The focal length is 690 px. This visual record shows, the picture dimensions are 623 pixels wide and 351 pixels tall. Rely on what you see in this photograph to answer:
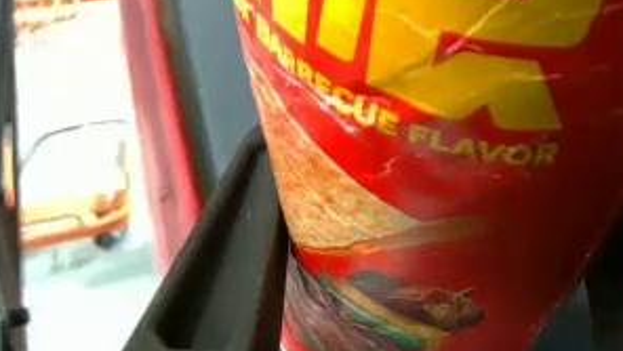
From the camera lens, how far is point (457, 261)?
0.087 metres

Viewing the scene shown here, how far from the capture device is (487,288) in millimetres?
94

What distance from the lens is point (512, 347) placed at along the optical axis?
4.51 inches

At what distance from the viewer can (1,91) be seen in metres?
0.441

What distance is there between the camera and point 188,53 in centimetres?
29.6

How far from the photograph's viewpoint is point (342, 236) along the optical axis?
0.091m

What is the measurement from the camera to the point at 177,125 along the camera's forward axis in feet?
0.892

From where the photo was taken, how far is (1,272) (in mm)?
383

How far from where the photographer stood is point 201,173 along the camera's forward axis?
0.849 feet
